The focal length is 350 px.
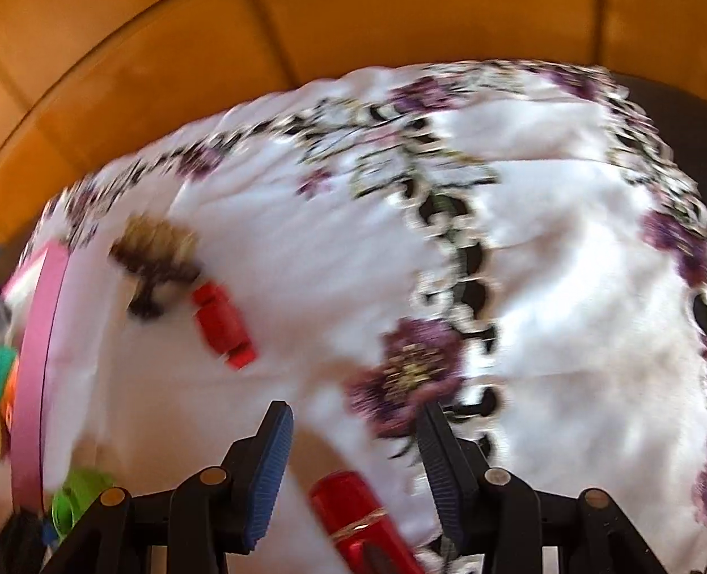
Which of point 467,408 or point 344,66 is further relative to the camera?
point 344,66

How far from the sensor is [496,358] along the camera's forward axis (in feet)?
0.481

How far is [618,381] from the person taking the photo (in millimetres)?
124

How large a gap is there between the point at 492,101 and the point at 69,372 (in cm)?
40.7

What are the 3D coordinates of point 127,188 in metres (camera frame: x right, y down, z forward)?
(-0.250, -0.116, 0.319)

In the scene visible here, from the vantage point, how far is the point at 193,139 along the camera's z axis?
325 mm

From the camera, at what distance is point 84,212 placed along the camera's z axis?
0.339 m

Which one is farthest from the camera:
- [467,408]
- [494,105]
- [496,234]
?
[494,105]

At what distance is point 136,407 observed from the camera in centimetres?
17.8

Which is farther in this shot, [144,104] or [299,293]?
[144,104]

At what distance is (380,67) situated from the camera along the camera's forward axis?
1.146ft

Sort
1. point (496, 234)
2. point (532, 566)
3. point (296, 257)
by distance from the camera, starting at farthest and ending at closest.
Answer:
point (296, 257), point (496, 234), point (532, 566)

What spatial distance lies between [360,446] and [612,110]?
32.4 centimetres

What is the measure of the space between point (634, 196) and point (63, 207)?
2.153ft

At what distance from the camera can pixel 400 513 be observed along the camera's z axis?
12.2 centimetres

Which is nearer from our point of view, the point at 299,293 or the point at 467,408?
the point at 467,408

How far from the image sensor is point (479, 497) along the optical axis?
2.79 inches

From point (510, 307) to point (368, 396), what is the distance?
0.081 m

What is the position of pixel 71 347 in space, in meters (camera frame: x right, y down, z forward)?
(-0.239, 0.044, 0.220)

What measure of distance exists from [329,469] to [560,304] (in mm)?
136

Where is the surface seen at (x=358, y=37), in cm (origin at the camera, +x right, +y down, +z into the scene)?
(0.5, -28.0, 31.6)

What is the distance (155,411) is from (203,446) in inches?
1.74

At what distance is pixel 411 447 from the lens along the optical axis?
136 millimetres
